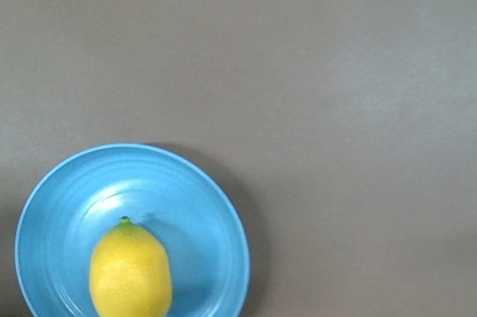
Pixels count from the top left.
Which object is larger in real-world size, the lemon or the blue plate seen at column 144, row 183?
The blue plate
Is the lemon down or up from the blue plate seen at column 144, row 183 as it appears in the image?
Down
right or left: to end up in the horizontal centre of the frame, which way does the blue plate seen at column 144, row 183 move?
Right
